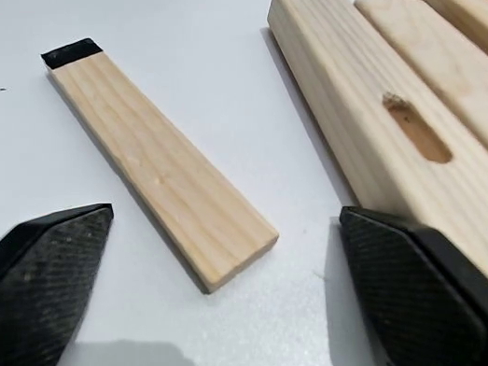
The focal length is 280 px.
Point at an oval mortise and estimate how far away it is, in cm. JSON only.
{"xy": [418, 132], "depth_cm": 9.6}
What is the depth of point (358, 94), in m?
0.103
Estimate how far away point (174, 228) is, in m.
0.091
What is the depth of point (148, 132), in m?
0.111
